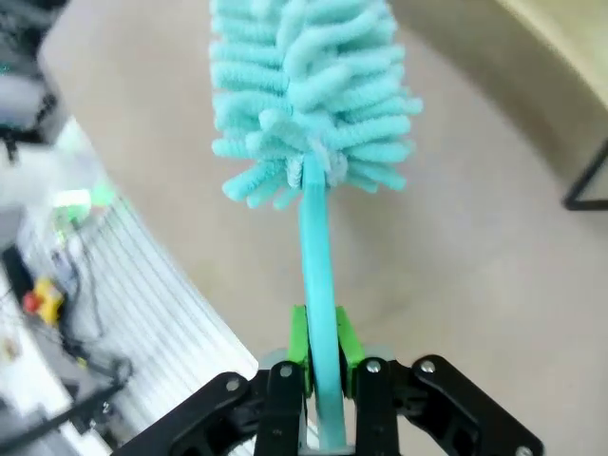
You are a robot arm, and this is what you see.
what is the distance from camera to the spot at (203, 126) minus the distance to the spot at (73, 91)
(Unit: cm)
about -6.0 cm
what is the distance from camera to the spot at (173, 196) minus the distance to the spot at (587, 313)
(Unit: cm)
about 11.6 cm
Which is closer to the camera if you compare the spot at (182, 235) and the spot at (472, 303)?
the spot at (472, 303)
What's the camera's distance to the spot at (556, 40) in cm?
about 26.0 cm
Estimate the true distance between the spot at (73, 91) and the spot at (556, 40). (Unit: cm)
about 67.7 cm
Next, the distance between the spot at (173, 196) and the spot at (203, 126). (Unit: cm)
about 9.0 cm
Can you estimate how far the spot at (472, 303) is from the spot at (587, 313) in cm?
about 14.4 cm
